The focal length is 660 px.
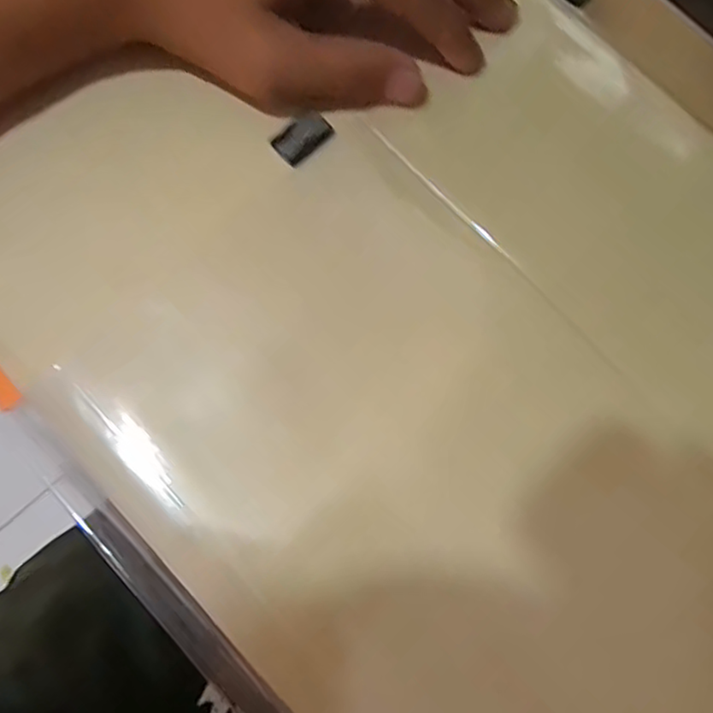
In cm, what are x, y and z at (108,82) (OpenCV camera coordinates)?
(-9.7, -10.7, 25.4)

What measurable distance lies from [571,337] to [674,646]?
0.126m

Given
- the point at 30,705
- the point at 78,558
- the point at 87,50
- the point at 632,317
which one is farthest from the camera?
the point at 78,558

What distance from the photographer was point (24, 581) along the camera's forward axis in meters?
0.479

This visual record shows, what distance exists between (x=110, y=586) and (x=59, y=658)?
0.173ft

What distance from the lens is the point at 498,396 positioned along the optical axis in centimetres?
30.0

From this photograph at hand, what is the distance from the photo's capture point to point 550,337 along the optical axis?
0.962 ft

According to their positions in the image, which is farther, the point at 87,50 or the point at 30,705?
the point at 30,705

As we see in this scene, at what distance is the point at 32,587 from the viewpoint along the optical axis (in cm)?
47.2

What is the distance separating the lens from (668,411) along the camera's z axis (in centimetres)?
28.0

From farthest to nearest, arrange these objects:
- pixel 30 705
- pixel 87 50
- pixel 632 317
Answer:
pixel 30 705, pixel 632 317, pixel 87 50

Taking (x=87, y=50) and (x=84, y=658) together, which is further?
(x=84, y=658)

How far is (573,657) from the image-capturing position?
10.73 inches

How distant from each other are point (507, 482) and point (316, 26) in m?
0.204

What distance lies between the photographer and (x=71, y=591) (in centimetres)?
45.7

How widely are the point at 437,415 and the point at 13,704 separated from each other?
0.344m

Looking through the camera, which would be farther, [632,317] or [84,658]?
[84,658]

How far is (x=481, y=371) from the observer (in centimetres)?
30.3

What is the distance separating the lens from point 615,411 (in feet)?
0.929

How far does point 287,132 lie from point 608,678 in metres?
0.246

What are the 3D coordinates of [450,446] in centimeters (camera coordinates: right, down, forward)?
(4.3, 4.2, 30.9)

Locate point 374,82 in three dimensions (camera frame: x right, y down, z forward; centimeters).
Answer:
(0.7, -10.4, 24.9)

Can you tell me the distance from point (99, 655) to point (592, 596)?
1.068ft
